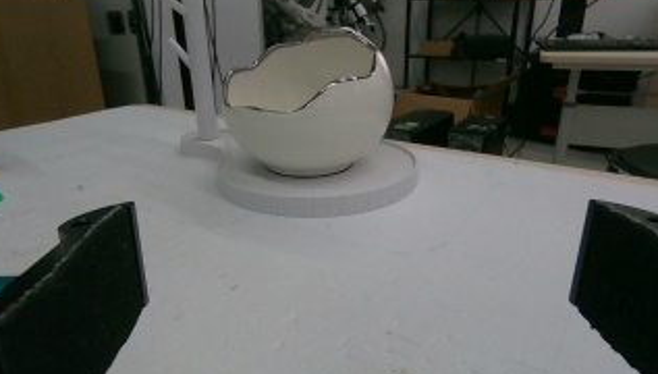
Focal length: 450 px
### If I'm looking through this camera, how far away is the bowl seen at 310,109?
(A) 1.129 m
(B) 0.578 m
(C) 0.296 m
C

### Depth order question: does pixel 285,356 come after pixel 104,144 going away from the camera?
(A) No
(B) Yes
A

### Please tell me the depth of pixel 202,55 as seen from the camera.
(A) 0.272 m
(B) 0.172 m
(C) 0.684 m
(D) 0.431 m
D

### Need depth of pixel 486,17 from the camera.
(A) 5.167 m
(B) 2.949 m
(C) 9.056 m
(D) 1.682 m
B

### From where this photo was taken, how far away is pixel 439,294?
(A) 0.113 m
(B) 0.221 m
B

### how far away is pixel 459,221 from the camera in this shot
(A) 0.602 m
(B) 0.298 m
B

